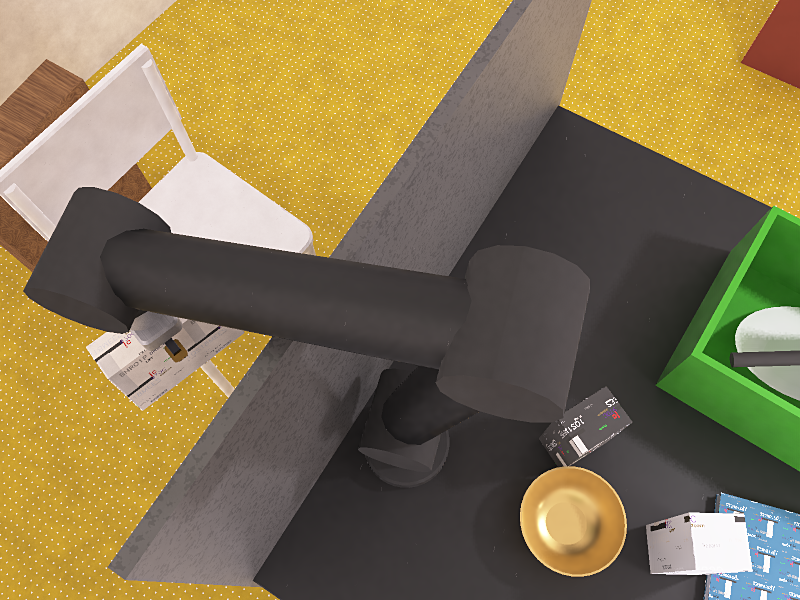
how far away is the box at (584,428) from the bowl at (573,521)
A rough figure will do.
Answer:
8 in
The point at (489,71) and the point at (614,548): which one is nearer to the camera?
Answer:
the point at (489,71)
Compute the depth of the box at (584,428) in camera coordinates. A rough figure will do.
Answer:
42 in
the point at (515,116) vs the point at (87,190), which is further away
Answer:
the point at (515,116)
The bowl at (573,521) — depth? A rough figure will do.
Answer:
45 in
Of the point at (788,199) and the point at (733,324), which one is farther from the camera?
Answer:
the point at (788,199)
The point at (551,160) is how far from the camera? A rough figure will do.
Answer:
55 in
